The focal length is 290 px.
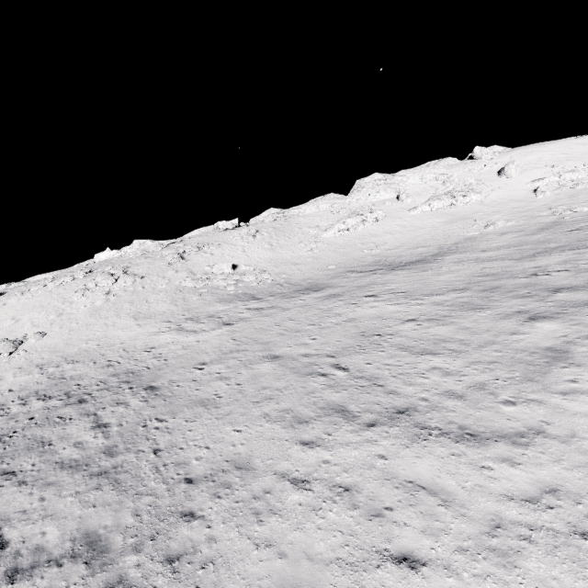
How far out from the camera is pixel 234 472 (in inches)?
374

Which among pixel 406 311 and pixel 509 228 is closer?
pixel 406 311

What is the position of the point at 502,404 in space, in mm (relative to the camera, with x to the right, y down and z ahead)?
(7360, 3916, 10398)

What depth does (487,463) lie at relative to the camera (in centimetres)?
848

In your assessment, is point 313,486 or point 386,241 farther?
point 386,241

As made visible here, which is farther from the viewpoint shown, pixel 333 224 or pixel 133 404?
pixel 333 224

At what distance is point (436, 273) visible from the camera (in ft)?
82.5

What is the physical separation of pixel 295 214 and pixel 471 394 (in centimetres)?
5515

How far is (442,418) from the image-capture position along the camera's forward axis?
10.3 meters

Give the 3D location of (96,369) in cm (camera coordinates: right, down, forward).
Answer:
(-1321, 506, 1961)

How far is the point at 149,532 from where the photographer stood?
803 centimetres

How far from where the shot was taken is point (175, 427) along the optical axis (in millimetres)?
12008

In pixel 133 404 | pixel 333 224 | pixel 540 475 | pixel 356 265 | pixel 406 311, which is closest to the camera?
pixel 540 475

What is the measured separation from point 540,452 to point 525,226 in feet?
119

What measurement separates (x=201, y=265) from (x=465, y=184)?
48345mm

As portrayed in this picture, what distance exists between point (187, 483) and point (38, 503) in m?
4.89

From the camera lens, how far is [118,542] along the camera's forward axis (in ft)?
25.9

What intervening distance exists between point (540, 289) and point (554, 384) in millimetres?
9201

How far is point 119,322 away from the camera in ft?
92.4

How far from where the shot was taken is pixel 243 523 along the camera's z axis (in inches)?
312

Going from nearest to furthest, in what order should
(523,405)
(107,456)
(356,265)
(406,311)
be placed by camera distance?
(523,405) < (107,456) < (406,311) < (356,265)

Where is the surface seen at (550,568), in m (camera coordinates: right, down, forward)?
(5.32, 5.68, 6.09)

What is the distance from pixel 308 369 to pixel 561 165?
60876 mm
